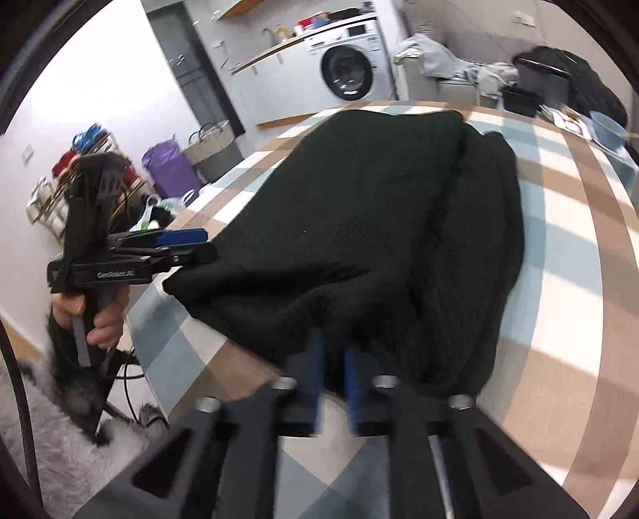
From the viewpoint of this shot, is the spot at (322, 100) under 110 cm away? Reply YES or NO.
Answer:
NO
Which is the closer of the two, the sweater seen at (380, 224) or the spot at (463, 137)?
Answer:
The sweater seen at (380, 224), it seems.
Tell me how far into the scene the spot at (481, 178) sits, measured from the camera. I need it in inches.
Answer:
The camera is 6.1 in from the spot at (481, 178).
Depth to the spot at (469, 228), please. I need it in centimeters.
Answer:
I'd estimate 13.1 cm.
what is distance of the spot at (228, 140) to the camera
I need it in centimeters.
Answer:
134.9 cm, roughly.
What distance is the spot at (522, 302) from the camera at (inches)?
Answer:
Looks like 5.1 in.
